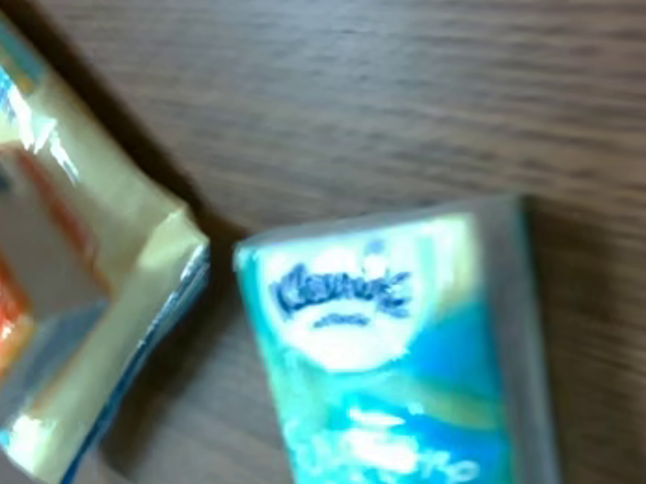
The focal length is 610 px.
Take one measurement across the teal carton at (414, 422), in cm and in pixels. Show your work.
Real size ≈ 5.2 cm
Edge pixels: (286, 441), (547, 403)
Apparent size = sqrt((547 - 286)^2 + (441 - 403)^2) = 264 px
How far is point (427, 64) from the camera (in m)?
0.113
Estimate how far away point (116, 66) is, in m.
0.160
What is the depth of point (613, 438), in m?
0.115
